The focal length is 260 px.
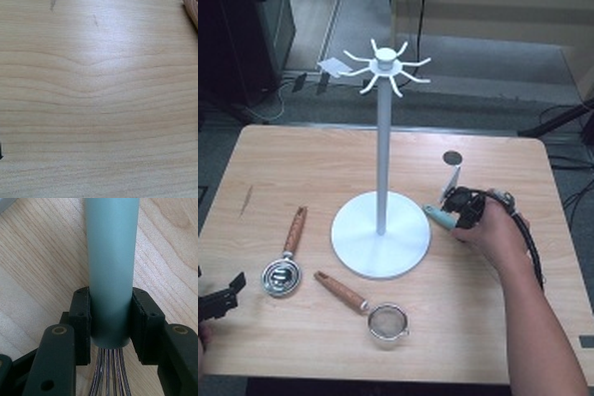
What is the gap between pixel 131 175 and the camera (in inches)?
5.02

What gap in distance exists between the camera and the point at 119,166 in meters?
0.130

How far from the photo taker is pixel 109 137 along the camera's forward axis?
0.141 metres

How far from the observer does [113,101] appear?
0.158m

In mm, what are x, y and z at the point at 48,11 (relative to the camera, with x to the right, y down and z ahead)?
(-41, -71, 213)

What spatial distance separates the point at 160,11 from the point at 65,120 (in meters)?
0.153

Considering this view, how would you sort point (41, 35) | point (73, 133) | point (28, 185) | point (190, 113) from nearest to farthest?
1. point (28, 185)
2. point (73, 133)
3. point (190, 113)
4. point (41, 35)

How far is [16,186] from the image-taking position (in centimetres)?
11.6

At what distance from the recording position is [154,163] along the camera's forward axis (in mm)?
134

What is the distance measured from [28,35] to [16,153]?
95mm

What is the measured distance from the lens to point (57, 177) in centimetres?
12.2

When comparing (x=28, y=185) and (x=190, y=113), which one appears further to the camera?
(x=190, y=113)

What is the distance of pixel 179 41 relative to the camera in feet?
0.695

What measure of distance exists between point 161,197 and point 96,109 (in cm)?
5.9

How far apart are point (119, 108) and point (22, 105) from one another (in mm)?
56

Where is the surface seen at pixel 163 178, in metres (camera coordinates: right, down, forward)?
(0.032, 0.040, 0.129)

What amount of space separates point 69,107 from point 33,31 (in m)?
0.075

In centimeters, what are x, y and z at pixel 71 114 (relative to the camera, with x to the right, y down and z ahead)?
(-1.6, 0.9, 14.7)

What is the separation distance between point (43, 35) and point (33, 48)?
0.017 meters

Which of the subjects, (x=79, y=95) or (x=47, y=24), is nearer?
(x=79, y=95)

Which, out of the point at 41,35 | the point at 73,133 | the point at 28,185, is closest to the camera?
the point at 28,185

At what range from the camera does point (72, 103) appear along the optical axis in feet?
0.500
